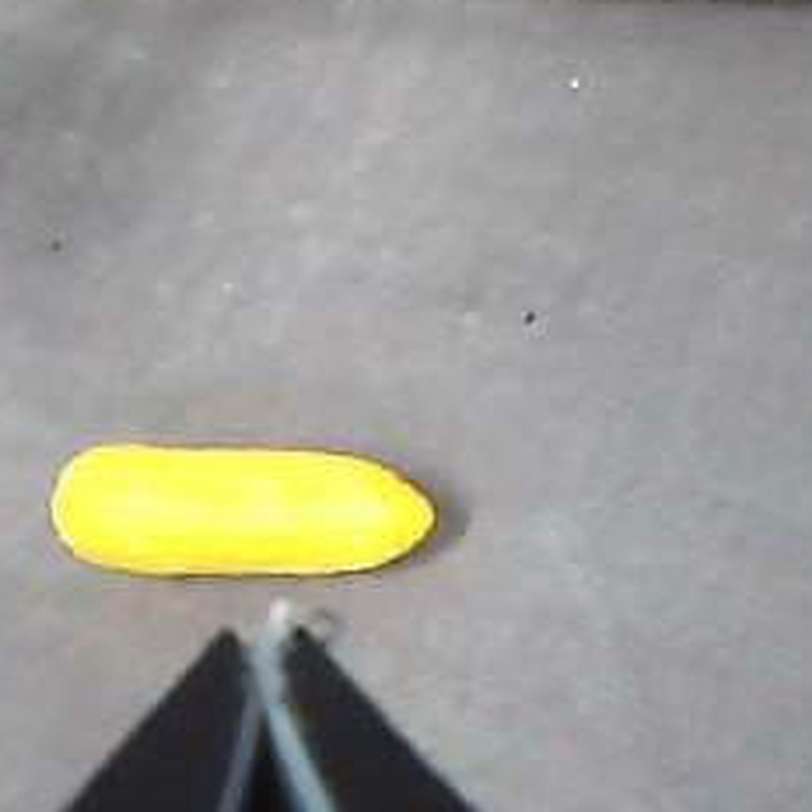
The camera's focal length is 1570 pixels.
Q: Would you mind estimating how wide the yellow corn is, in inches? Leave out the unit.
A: 1.6
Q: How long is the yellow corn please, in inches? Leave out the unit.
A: 5.2
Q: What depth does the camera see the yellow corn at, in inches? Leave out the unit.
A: 20.8
